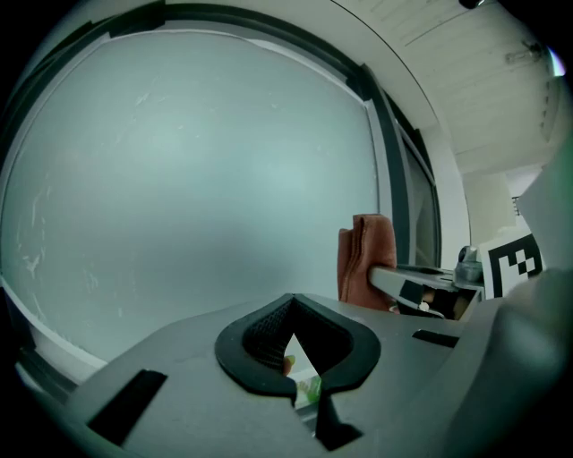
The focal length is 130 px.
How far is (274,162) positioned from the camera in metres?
0.29

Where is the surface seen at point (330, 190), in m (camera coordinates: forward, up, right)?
(0.362, 0.106, 0.117)

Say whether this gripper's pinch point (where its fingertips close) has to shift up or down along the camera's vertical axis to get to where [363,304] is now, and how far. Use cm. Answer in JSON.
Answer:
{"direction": "down", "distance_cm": 4.2}

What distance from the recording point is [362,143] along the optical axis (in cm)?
47.0

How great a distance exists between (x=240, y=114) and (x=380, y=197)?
1.788 feet

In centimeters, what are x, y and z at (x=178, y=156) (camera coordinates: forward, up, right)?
(20.4, 14.2, -21.7)

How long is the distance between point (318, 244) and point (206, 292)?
26.6 centimetres

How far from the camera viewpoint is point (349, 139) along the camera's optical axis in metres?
0.43

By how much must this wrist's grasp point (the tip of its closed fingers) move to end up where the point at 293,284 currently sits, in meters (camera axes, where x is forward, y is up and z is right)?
(0.183, -0.072, 0.001)

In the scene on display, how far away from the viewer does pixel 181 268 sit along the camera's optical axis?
20.0 cm

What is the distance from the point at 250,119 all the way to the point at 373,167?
50.1cm

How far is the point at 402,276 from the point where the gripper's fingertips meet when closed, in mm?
109

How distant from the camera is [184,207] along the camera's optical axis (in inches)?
8.26

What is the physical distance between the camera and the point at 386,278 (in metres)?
0.13

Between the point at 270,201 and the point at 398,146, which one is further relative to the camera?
the point at 398,146

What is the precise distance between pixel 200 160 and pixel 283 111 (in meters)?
0.27

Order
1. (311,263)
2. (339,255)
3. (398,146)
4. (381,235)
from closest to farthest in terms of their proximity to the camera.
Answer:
(381,235) < (339,255) < (311,263) < (398,146)

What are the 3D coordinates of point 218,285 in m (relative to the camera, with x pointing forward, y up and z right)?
(0.226, -0.108, -0.134)

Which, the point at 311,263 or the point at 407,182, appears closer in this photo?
the point at 311,263

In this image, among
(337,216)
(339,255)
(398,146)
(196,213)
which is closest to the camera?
(339,255)

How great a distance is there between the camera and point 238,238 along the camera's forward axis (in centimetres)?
25.1

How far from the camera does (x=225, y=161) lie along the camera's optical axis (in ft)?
0.80

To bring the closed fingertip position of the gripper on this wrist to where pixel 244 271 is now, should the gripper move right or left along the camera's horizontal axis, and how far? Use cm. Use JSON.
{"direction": "left", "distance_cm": 9.4}

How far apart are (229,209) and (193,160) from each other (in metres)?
0.13

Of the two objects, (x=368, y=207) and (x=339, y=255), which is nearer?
(x=339, y=255)

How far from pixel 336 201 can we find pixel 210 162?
325 millimetres

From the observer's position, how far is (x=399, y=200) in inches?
15.77
